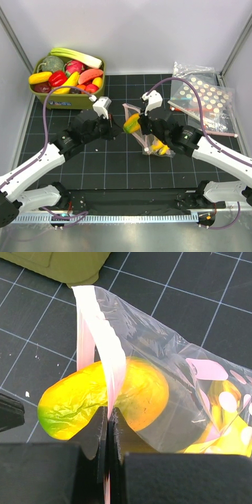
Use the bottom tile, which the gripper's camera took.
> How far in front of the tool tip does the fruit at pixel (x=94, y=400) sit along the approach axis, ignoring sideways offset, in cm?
Approx. 1.2 centimeters.
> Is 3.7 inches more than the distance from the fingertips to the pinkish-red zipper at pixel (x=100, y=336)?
yep
